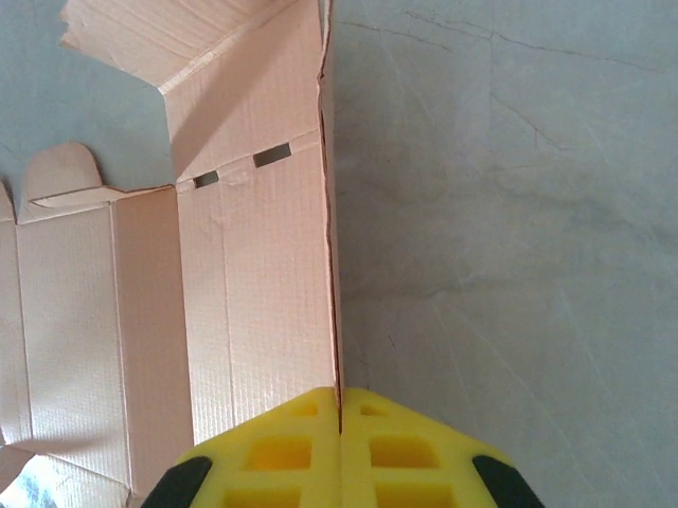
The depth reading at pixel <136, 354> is 8in.
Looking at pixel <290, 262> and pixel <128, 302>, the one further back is pixel <128, 302>.
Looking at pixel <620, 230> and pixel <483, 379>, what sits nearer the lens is pixel <620, 230>.
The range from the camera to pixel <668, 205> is 4in.
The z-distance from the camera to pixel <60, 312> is 9in.
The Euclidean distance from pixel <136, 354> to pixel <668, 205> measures 8in.
